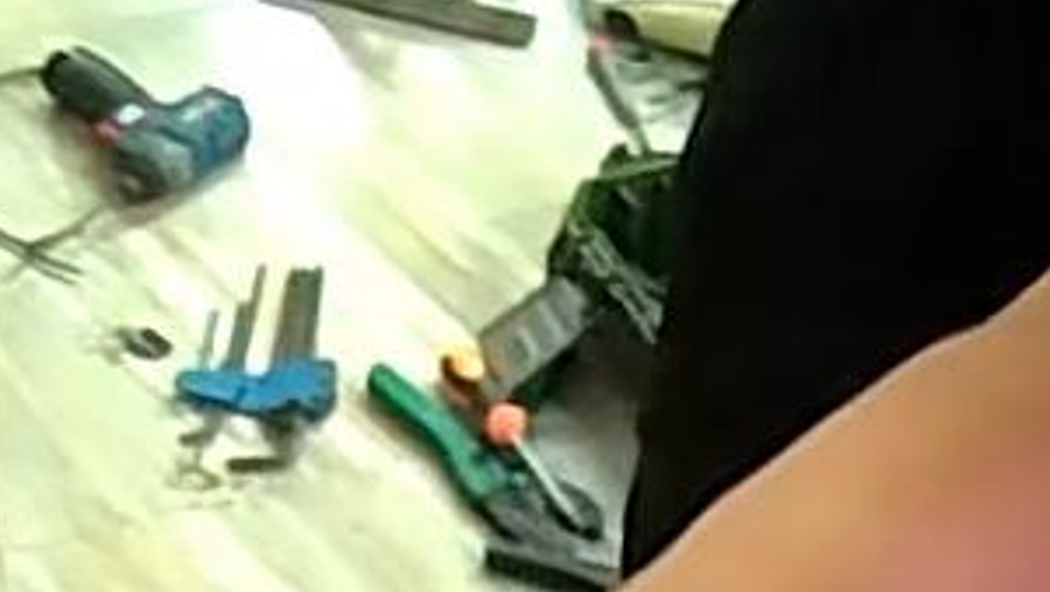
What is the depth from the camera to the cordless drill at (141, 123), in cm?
167.6
